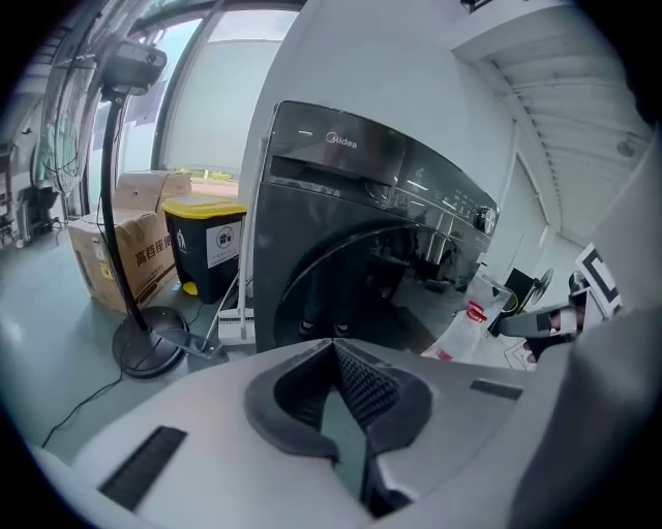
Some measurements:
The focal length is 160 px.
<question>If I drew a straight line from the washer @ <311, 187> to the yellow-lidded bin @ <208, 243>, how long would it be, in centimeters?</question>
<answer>That's roughly 68.4 cm.</answer>
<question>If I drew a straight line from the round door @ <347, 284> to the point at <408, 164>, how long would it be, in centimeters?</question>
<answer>That's roughly 22.2 cm.</answer>
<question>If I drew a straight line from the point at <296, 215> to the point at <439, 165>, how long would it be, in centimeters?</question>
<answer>That's roughly 26.3 cm.</answer>
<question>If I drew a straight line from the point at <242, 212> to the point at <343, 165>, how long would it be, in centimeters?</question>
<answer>That's roughly 74.9 cm.</answer>
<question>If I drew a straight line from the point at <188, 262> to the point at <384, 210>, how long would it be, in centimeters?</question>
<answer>That's roughly 93.3 cm.</answer>
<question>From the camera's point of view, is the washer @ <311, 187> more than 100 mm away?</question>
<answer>yes</answer>
